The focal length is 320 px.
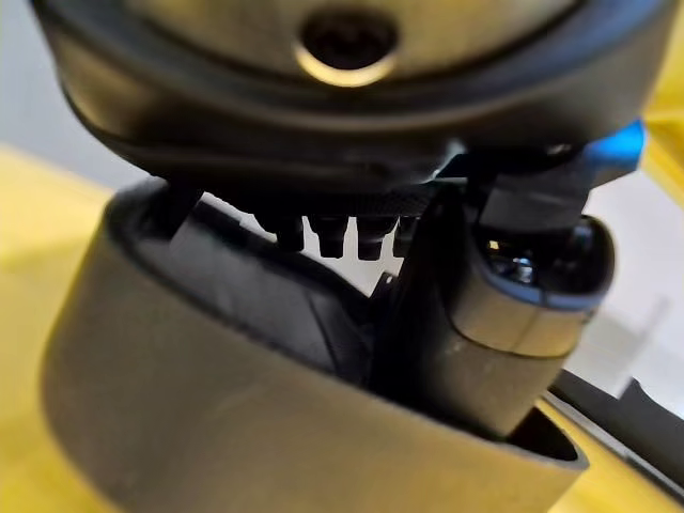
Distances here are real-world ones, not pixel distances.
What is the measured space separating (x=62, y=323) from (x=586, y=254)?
114 mm

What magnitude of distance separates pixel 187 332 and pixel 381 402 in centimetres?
4.0

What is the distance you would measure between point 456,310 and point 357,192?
0.032 meters

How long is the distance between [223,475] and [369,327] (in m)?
0.062

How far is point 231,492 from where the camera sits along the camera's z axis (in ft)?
0.209

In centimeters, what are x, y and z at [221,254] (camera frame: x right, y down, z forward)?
(-5.2, -0.6, 12.3)

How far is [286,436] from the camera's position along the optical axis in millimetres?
64

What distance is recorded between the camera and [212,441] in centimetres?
6.4

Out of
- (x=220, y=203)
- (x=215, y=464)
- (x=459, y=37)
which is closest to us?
(x=459, y=37)

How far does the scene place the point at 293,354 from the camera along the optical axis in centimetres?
6.2

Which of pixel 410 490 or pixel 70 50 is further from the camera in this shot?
pixel 410 490

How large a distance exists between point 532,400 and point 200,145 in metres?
0.084

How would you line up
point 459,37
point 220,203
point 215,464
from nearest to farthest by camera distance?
point 459,37
point 215,464
point 220,203

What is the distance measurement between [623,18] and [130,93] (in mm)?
69

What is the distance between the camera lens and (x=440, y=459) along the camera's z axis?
0.217ft

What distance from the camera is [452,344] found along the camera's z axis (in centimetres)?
6.8

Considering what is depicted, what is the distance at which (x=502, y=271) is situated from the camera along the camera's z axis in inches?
2.37

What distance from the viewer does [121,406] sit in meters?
0.067

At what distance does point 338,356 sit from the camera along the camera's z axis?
0.102 m

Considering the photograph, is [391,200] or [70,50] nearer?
[70,50]

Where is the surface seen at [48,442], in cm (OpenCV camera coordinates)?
(-9.8, 5.4, 9.9)

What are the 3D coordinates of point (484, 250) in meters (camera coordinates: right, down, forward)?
(0.024, -0.004, 0.061)

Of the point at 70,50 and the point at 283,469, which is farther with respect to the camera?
the point at 283,469
